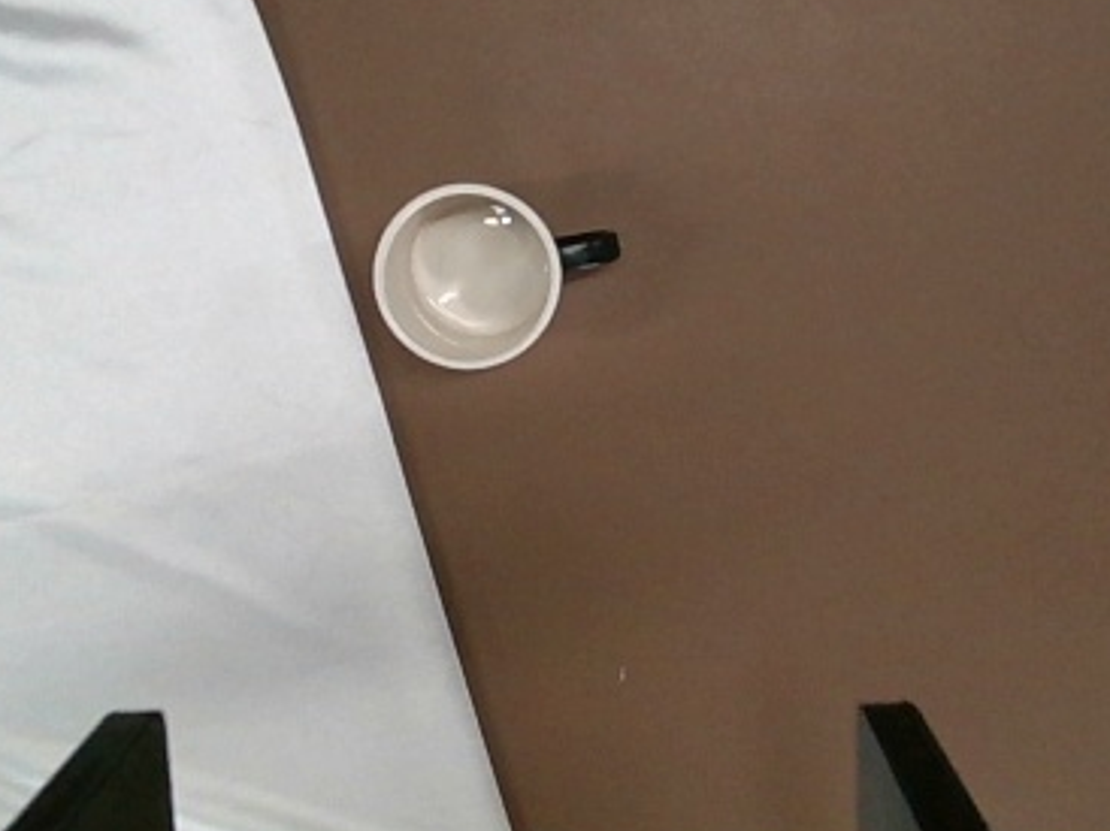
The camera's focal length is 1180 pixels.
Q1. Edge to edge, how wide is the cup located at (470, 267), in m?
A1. It measures about 0.102 m.

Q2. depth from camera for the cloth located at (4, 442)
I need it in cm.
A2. Approximately 69.4 cm.

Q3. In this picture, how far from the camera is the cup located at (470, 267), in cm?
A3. 68.0 cm from the camera.

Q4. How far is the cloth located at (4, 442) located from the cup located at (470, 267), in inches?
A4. My estimate is 11.8 in.

